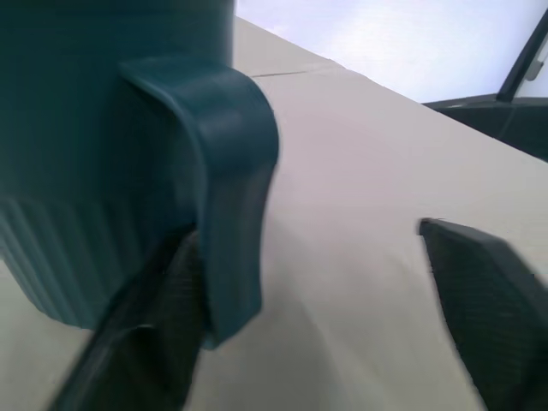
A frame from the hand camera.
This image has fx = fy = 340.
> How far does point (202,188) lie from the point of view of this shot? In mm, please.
67 millimetres
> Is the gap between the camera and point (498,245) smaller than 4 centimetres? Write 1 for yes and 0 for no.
0
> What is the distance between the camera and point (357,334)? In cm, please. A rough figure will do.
12 centimetres
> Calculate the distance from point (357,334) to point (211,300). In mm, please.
64 millimetres
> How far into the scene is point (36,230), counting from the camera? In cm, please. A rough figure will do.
8 centimetres
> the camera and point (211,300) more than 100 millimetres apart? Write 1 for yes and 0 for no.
0
